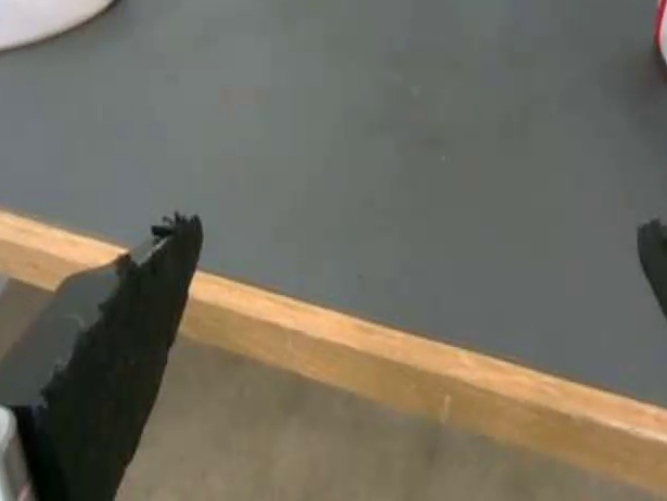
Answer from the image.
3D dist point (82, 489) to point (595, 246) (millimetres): 243
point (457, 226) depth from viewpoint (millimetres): 271
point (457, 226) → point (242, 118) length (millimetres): 148
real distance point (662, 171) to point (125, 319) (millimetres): 300
